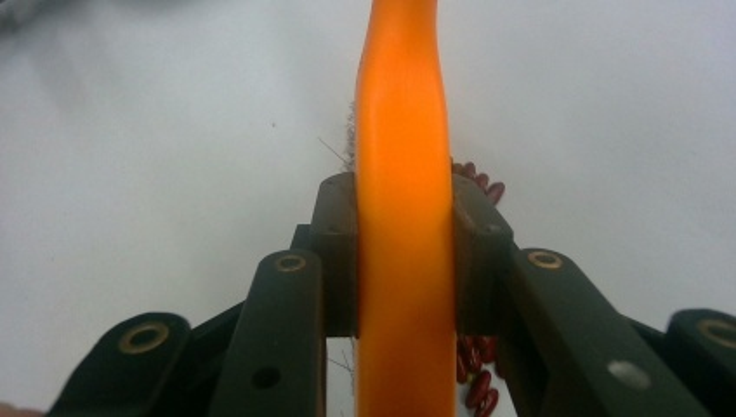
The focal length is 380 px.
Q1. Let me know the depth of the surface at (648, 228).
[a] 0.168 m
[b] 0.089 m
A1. a

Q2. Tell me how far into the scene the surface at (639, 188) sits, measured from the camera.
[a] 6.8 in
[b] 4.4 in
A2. a

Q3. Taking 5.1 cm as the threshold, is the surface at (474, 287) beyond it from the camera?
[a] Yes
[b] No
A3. a

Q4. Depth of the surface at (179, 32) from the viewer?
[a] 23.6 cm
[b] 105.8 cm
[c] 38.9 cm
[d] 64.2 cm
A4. a

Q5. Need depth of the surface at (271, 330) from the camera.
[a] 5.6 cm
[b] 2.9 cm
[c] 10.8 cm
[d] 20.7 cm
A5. a

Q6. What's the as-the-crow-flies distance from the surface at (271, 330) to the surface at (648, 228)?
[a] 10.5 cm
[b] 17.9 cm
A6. b

